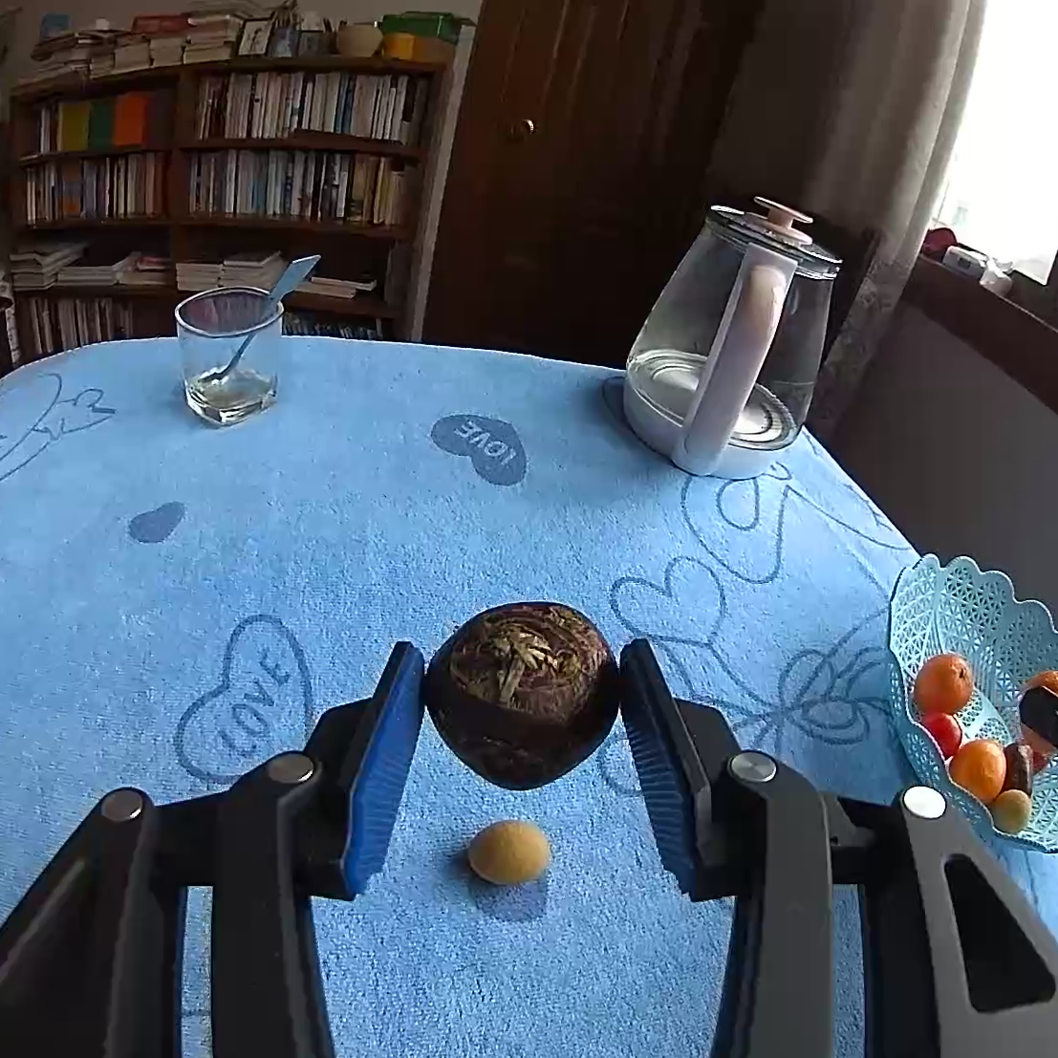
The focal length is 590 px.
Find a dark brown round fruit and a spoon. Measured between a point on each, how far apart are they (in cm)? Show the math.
Dark brown round fruit: pixel (524, 688), depth ≈ 11.0 cm
Spoon: pixel (293, 276), depth ≈ 30.4 cm
Offset across the image ≈ 21.3 cm
Depth offset = 30.4 - 11.0 = 19.4 cm
Total distance = √(offset across the image² + depth offset²) = √(21.3² + 19.4²) = 28.8 cm
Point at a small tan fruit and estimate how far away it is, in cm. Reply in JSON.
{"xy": [509, 851], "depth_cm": 17.5}
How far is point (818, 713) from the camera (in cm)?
26.8
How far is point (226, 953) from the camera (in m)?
0.04
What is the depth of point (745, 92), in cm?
127.7
